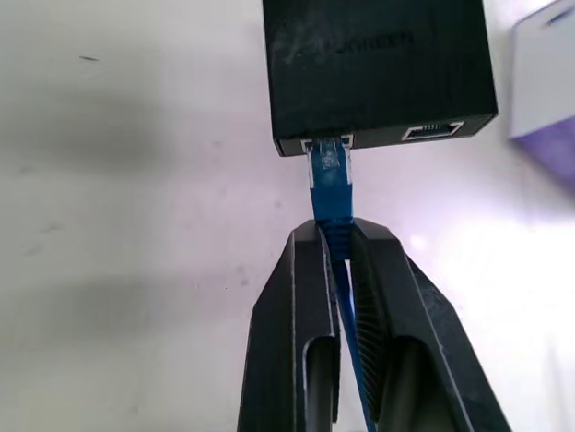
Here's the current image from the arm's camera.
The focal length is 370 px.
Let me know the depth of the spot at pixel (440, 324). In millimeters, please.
63 millimeters
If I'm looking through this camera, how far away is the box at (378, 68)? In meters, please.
0.083 meters
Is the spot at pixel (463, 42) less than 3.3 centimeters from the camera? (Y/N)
N
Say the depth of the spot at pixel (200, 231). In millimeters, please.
126 millimeters
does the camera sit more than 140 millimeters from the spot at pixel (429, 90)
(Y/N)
N
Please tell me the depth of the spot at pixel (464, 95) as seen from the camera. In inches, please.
3.2 inches
